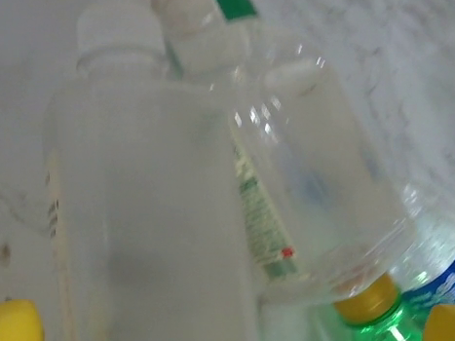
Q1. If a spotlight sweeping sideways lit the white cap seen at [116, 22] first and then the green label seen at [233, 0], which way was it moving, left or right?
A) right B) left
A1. A) right

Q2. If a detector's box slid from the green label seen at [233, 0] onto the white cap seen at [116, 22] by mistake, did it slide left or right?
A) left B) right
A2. A) left

